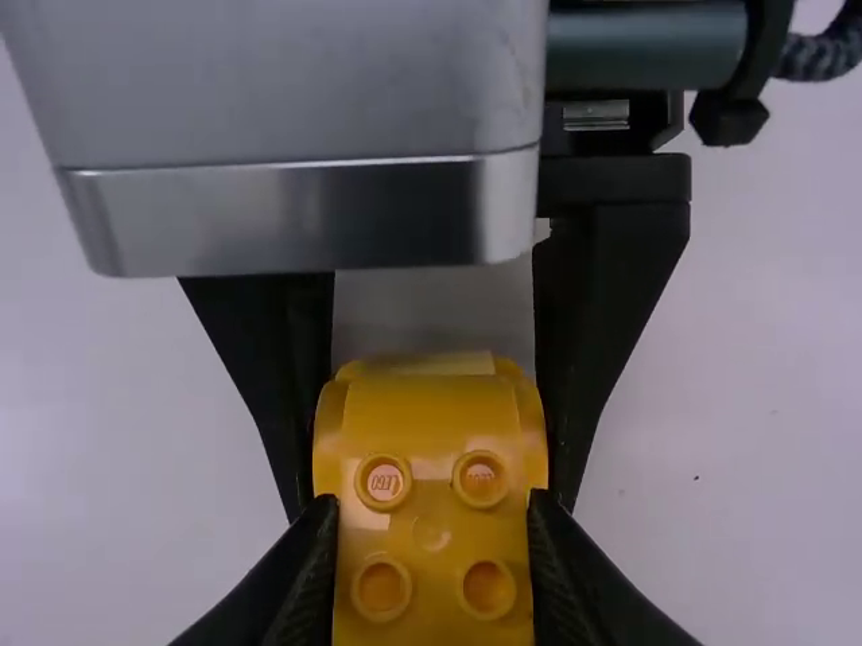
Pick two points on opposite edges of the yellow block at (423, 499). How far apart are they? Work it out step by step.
Real span: about 3.2 cm
Endpoints: (340, 499), (527, 499)
Apparent span = 527 - 340 = 187 px
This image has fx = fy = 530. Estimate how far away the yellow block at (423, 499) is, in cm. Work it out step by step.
Depth = focal length * real span / apparent span = 530 * 3.2 / 187 = 9.1 cm
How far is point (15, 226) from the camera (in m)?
0.185
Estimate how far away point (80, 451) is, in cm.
15.0
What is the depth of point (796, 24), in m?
0.243
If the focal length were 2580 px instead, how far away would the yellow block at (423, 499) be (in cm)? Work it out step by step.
Depth = focal length * real span / apparent span = 2580 * 3.2 / 187 = 44.1 cm
